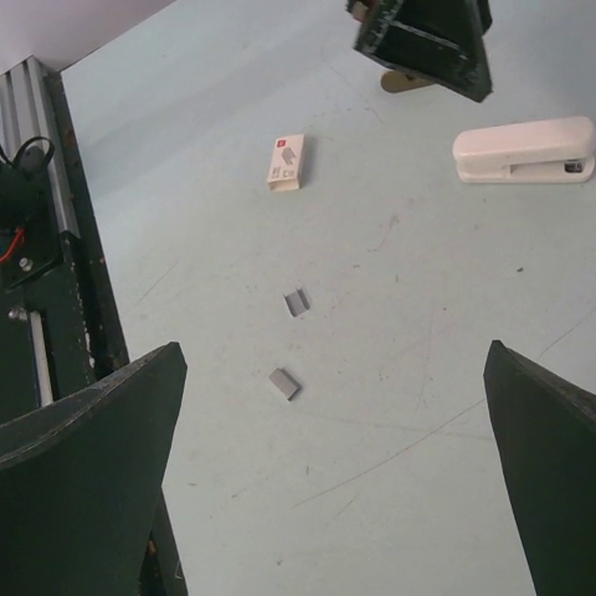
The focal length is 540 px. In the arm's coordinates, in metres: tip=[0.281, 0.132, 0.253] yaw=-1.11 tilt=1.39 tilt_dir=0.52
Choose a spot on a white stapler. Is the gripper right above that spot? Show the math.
White stapler: pixel (533, 152)
Going straight down, the gripper lands at: (439, 487)
Gap right in the image ~ 0.095 m
Gap up in the image ~ 0.231 m
Image right, in the arm's axes = (cos(yaw), sin(yaw)) = (cos(-1.11), sin(-1.11)) = (0.445, -0.896)
Image up, in the arm's axes = (-sin(yaw), cos(yaw)) = (0.896, 0.445)
Move = gap right * image right + gap up * image up = 0.095 * (0.445, -0.896) + 0.231 * (0.896, 0.445) = (0.249, 0.018) m
New position = tip + move = (0.281, 0.132) + (0.249, 0.018) = (0.530, 0.150) m
Length of the move = sqrt(0.249**2 + 0.018**2) = 0.250 m
Lined up (within 0.02 m)? 0.250 >= 0.02, so no
